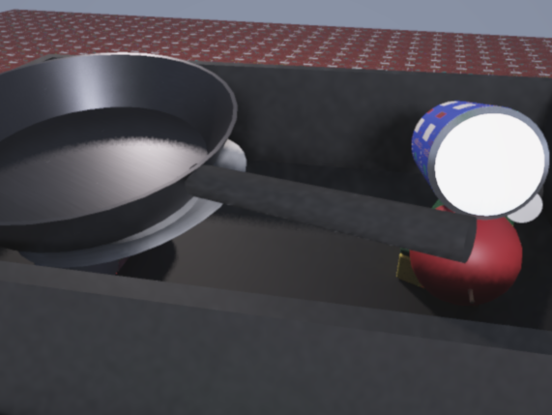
Which object has the greater depth, the can at (480, 158) or the pan at (136, 147)? The pan
Which object has the greater depth, the spot at (16, 257) or the spot at (474, 338)? The spot at (16, 257)
Which object has the greater depth, the spot at (388, 119) or the spot at (382, 348)? The spot at (388, 119)
Which object has the greater depth, the spot at (400, 152) or the spot at (120, 160)? The spot at (400, 152)
Between the spot at (388, 119) and the can at (480, 158), what's the distance? 0.285 meters
the camera and the spot at (146, 172) more than 0.3 meters apart? Reply YES or NO. YES
Based on this photo, what's the distance between the pan at (136, 147) and the spot at (474, 338)? 0.300 meters
